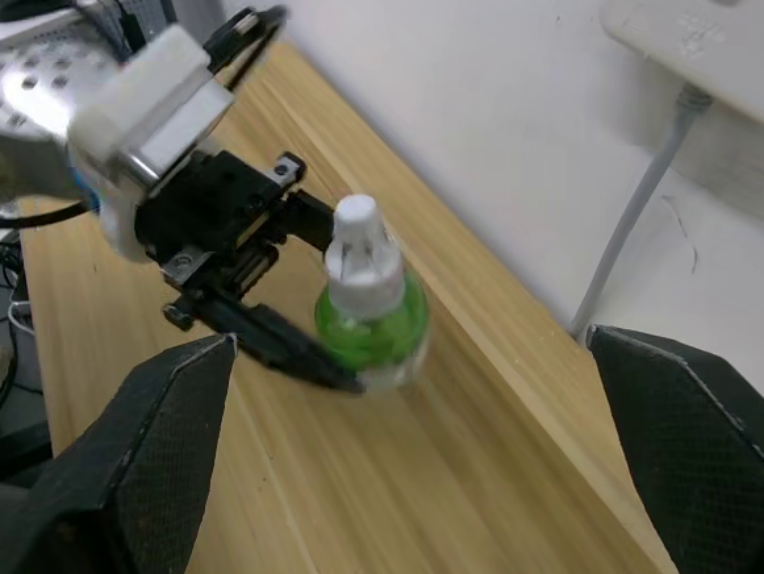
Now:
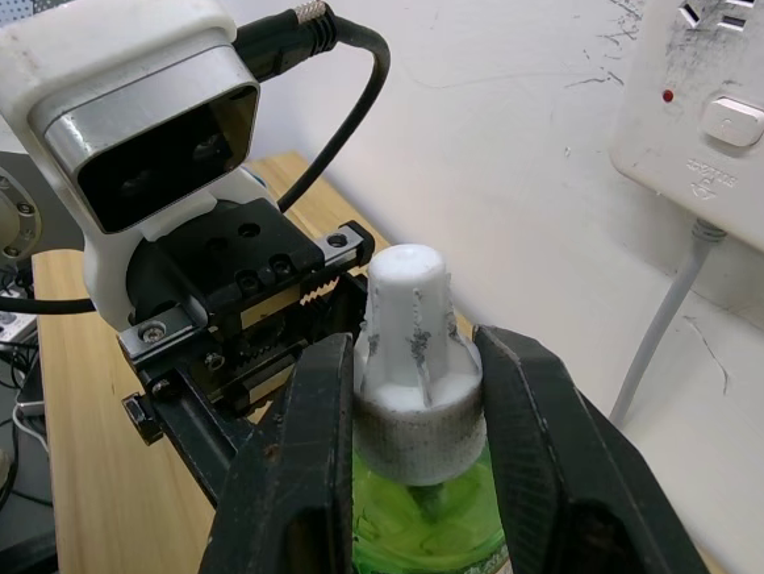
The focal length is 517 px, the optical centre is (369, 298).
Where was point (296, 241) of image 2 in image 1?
moved
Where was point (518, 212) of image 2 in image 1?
[506, 93]
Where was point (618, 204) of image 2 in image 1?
[607, 78]
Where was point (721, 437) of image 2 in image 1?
[685, 316]
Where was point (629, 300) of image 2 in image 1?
[610, 182]
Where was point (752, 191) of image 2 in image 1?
[739, 42]
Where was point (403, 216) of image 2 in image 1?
[390, 104]
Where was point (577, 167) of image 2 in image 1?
[568, 39]
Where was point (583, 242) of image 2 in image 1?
[569, 123]
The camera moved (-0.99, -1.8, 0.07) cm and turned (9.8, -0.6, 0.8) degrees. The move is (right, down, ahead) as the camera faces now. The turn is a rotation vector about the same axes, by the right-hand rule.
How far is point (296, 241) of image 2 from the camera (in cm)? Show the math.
Same point in image 1: it moved, so can't triangulate
Depth ~ 14.5 cm
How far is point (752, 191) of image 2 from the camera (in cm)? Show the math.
Same point in image 1: (739, 42)
Lens distortion: too large to triangulate
Depth ~ 16.2 cm
